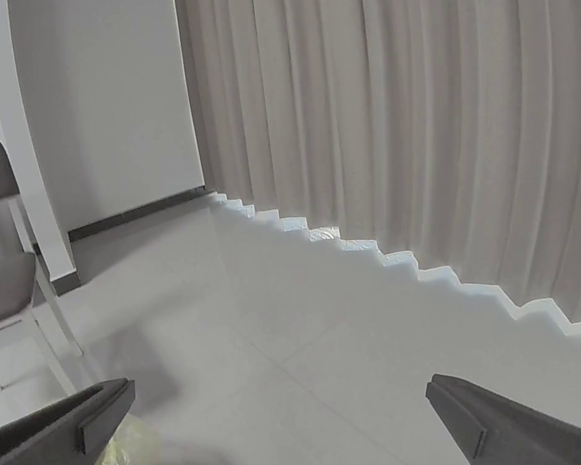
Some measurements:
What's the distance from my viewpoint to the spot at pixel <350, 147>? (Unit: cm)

around 131.0 cm

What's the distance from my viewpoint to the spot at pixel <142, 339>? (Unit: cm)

around 103.6 cm

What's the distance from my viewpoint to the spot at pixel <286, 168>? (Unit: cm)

around 169.1 cm

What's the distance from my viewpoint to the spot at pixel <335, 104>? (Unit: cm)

around 126.5 cm

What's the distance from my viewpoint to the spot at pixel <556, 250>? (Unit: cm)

around 80.2 cm

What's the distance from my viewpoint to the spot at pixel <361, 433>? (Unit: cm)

around 66.7 cm

